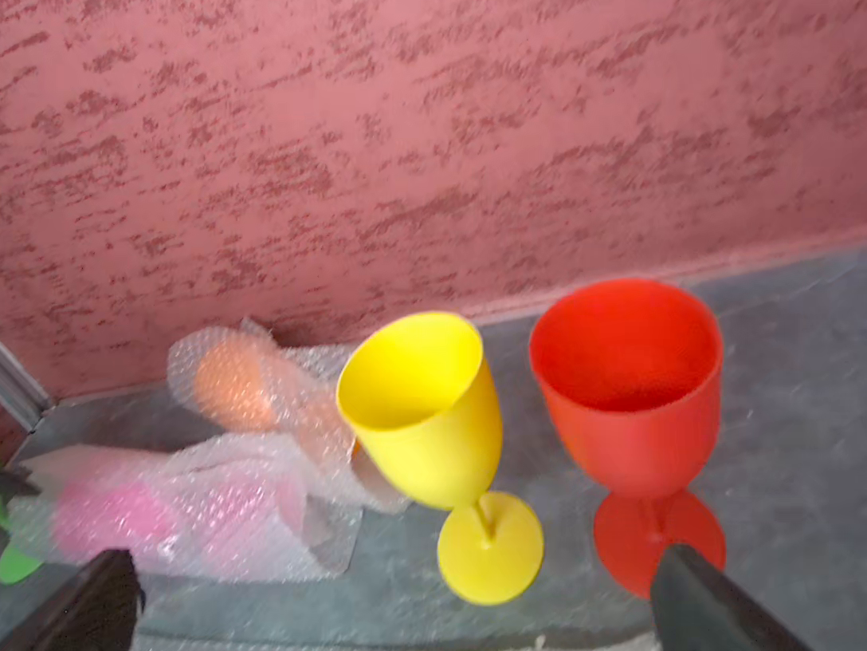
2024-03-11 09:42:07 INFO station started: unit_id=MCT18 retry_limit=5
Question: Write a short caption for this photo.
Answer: Colourful goblets, some in bubble wrap

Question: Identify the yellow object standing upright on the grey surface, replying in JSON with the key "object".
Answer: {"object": "goblet"}

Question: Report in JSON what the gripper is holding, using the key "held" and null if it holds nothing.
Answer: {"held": null}

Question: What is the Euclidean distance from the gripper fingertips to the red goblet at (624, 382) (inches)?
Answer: about 9.8 inches

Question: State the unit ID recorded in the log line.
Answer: The unit ID in the log line is MCT18.

